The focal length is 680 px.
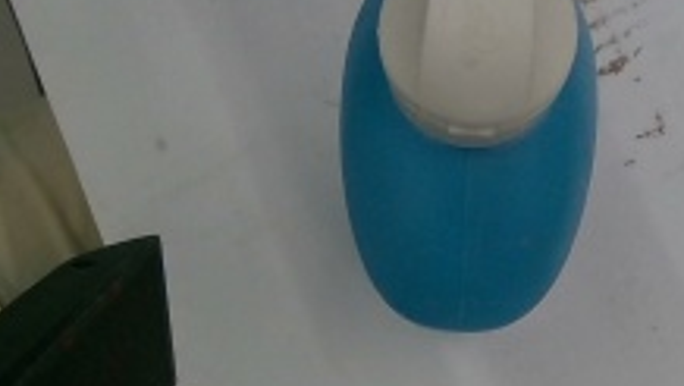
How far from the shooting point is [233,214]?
1.016 feet

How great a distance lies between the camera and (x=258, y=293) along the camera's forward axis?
11.87 inches

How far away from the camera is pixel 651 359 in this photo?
0.27 m

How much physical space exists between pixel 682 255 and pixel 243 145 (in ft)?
0.65

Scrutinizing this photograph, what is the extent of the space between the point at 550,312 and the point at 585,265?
0.03 meters

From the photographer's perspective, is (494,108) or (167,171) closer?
(494,108)

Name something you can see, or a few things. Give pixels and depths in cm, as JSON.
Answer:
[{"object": "bottle", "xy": [469, 171], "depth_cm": 12.1}]

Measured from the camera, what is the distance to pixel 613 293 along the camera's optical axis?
280mm

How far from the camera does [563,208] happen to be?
0.432 feet

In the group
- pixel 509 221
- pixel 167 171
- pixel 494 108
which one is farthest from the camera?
pixel 167 171

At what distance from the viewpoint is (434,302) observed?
0.14 metres

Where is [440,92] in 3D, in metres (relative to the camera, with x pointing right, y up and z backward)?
(0.016, 0.016, -0.108)

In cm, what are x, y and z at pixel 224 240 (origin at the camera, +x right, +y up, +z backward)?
(-5.1, -2.1, -30.8)

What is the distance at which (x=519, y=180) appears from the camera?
0.404 ft

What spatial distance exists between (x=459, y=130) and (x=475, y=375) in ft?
0.64

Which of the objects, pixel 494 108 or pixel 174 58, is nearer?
pixel 494 108

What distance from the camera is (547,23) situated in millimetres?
107

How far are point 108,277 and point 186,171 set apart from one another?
0.24 metres
